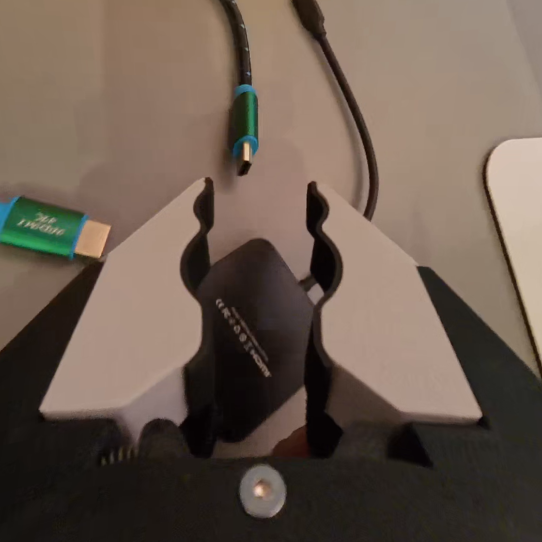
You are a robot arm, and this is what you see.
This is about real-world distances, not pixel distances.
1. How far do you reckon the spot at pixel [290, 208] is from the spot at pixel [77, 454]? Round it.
around 14 cm
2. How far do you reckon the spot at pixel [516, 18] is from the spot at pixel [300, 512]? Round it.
around 33 cm
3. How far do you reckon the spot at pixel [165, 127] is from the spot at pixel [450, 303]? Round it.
around 14 cm
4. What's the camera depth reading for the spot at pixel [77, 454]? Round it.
around 6 cm
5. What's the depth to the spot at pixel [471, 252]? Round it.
around 21 cm
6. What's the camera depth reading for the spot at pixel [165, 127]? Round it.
around 17 cm
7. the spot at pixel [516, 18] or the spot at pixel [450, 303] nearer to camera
the spot at pixel [450, 303]
